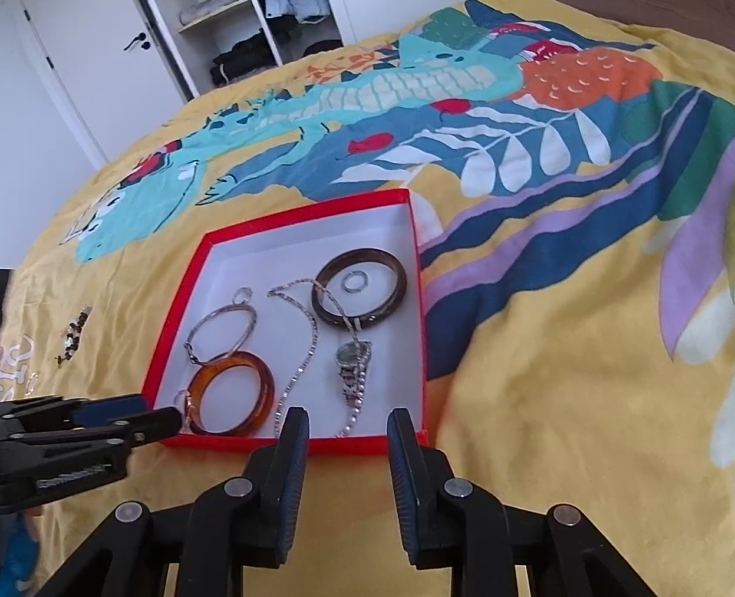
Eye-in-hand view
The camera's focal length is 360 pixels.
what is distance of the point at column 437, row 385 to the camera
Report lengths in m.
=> Approximately 0.209m
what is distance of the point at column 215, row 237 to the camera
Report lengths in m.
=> Approximately 0.334m
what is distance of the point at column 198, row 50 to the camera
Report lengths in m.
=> Approximately 1.274m
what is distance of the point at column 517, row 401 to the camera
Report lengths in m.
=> Approximately 0.186m
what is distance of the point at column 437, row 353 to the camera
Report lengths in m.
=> Approximately 0.224m
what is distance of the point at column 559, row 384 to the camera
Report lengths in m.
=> Approximately 0.184m
